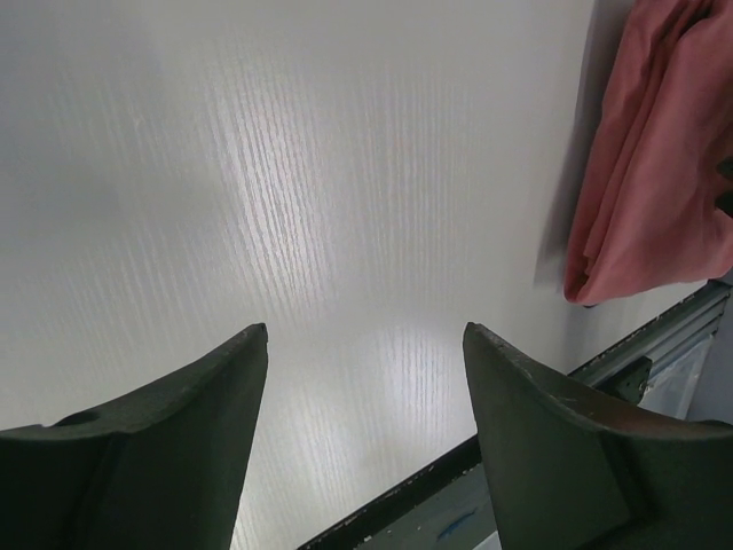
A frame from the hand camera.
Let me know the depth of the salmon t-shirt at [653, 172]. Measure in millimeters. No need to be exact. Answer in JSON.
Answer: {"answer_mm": 302}
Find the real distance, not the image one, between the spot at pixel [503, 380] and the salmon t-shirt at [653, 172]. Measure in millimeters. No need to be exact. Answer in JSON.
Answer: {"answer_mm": 275}
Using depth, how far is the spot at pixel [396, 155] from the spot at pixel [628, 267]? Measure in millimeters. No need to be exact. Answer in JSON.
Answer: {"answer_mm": 218}
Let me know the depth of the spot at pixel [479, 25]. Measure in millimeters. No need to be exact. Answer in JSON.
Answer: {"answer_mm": 229}
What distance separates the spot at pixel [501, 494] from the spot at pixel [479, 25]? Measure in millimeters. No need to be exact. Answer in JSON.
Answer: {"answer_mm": 223}
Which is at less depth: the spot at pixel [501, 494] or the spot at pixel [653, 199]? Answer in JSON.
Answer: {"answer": "spot at pixel [501, 494]"}
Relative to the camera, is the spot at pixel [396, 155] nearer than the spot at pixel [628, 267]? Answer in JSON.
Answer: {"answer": true}
